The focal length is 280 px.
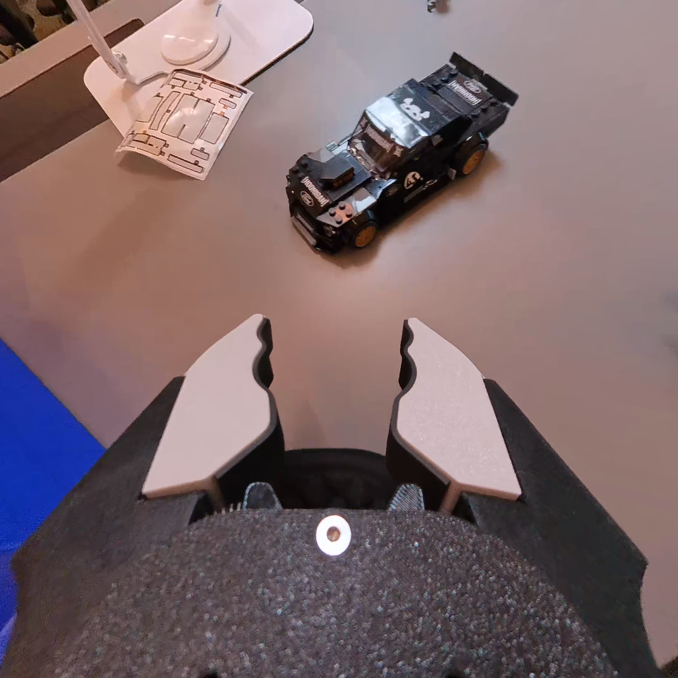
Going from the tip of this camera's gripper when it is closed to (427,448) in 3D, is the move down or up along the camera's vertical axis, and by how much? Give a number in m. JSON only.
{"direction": "down", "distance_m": 0.036}

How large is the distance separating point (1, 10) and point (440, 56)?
190.9 centimetres

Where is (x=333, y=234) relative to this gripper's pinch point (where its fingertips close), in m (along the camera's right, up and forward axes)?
(-0.002, 0.062, 0.052)

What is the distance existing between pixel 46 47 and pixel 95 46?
184 mm

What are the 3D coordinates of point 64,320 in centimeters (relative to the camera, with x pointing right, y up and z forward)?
(-22.8, 1.5, 23.6)

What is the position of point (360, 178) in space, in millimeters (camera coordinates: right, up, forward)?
(15, 110, 194)

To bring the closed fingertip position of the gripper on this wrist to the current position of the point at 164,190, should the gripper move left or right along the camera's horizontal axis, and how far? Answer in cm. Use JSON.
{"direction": "left", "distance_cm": 15.9}

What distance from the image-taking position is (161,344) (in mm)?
218

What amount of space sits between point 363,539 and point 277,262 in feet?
0.67

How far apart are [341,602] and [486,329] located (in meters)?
0.18

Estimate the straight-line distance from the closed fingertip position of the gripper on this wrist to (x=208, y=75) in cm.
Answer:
30.6

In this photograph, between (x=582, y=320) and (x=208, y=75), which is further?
(x=208, y=75)

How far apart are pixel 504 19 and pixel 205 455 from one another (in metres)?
0.41

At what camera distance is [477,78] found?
20.4 cm

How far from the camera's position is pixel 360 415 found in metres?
0.18

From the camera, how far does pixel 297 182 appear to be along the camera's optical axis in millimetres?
203

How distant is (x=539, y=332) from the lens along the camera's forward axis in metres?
0.18

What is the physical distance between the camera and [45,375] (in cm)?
22.5

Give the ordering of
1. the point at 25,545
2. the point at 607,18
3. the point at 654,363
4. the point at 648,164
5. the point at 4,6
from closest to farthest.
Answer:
the point at 25,545
the point at 654,363
the point at 648,164
the point at 607,18
the point at 4,6

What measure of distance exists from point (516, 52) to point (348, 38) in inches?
6.11

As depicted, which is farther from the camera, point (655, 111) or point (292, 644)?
point (655, 111)

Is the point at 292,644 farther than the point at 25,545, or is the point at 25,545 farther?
the point at 25,545

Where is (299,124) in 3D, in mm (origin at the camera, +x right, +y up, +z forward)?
(-36, 195, 259)

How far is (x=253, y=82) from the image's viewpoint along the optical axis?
28.2cm

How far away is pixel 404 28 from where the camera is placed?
271mm

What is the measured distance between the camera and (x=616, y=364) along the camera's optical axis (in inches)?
6.69

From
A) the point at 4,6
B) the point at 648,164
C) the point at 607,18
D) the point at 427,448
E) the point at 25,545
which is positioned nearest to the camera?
the point at 427,448
